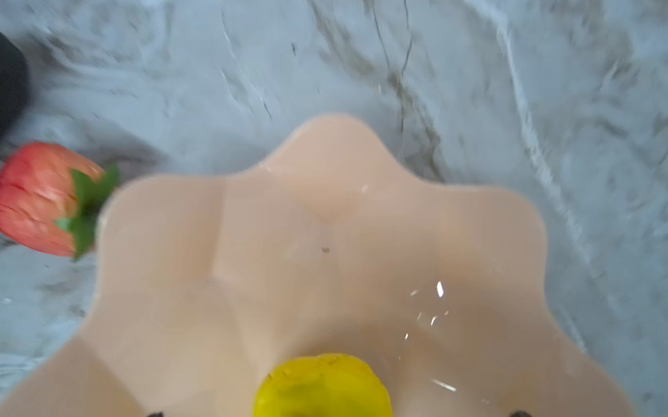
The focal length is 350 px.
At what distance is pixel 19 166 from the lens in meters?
0.167

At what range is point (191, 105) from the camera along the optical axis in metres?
0.231

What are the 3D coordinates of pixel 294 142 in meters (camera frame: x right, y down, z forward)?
(-0.018, -0.028, 0.162)

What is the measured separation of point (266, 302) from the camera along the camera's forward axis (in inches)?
7.48

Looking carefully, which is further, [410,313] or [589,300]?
[589,300]

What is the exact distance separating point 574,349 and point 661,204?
0.542ft

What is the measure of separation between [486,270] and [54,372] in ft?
0.643

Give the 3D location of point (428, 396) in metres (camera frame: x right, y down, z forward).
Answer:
(0.054, 0.101, 0.190)

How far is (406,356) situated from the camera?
7.65 inches

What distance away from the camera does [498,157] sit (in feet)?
0.792

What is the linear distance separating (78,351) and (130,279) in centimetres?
3.3

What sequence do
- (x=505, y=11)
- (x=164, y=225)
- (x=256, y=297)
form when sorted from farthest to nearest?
1. (x=505, y=11)
2. (x=256, y=297)
3. (x=164, y=225)

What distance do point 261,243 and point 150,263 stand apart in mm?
52

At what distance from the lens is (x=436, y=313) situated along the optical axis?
0.633 ft

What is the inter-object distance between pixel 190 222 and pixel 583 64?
0.977 feet

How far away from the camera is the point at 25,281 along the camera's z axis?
195 millimetres

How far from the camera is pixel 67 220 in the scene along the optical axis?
0.166 meters

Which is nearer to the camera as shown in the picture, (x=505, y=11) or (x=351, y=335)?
(x=351, y=335)

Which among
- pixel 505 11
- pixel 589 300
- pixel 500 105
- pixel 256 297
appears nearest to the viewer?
pixel 256 297

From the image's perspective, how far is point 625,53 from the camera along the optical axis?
274mm

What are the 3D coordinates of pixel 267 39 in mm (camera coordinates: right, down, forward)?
(-46, -109, 248)

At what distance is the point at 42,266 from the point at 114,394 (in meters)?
0.096
